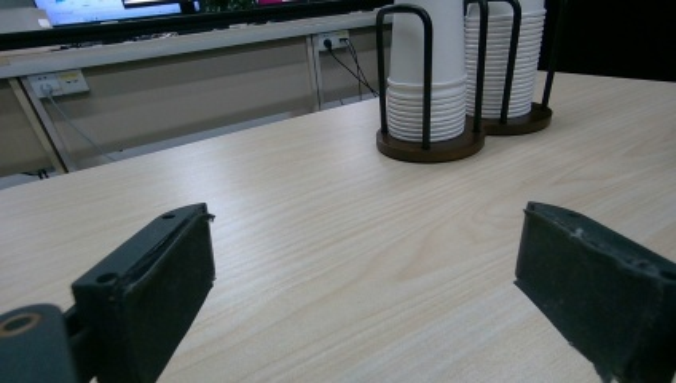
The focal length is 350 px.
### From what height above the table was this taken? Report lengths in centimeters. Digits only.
13.2

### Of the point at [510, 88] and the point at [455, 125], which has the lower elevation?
point at [455, 125]

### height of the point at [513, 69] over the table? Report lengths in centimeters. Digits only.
6.6

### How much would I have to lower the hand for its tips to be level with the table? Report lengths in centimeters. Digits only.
7.2

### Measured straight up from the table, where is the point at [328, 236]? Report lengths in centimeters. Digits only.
0.0

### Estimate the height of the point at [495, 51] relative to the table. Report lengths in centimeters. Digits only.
8.2

